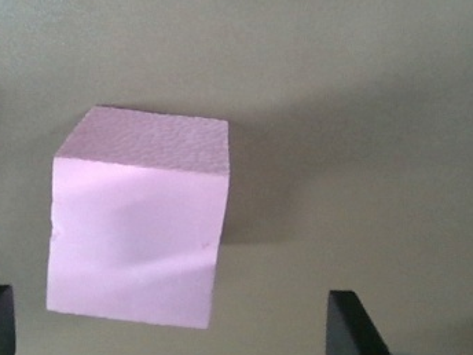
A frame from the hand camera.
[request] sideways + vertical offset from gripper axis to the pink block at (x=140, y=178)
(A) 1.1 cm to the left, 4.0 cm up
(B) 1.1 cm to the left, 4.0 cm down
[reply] A
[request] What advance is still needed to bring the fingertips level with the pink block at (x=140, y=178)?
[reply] 1.7 cm
